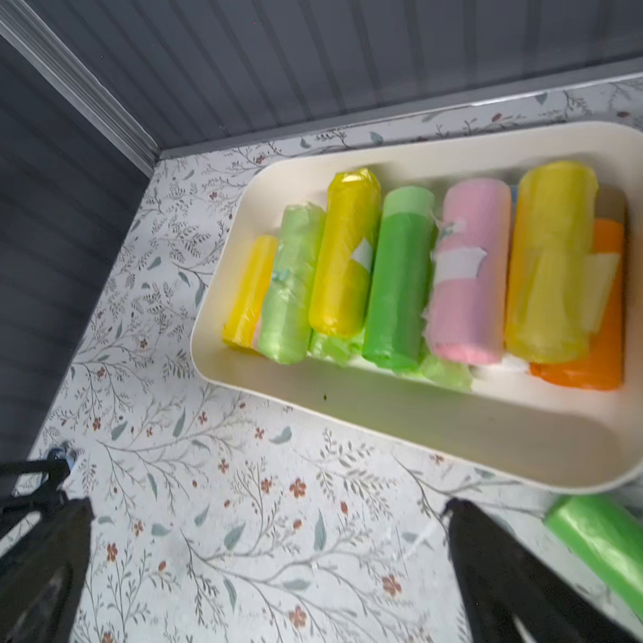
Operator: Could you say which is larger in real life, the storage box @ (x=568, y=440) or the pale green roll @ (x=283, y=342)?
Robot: the storage box
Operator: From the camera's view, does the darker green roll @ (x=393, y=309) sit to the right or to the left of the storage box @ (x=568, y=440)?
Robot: left
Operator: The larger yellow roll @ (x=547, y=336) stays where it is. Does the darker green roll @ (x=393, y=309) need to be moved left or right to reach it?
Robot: right
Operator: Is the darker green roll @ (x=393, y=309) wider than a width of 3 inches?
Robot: no
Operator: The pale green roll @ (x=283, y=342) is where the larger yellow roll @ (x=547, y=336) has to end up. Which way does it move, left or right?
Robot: left
